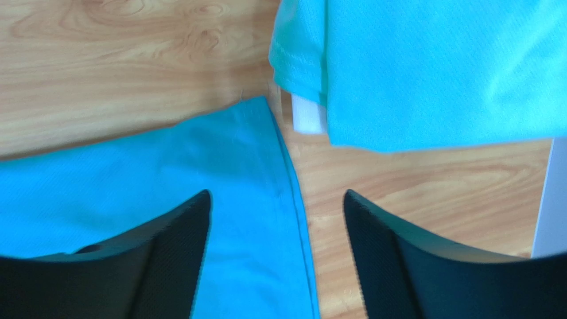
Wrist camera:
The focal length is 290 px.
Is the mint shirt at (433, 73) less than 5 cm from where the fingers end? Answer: No.
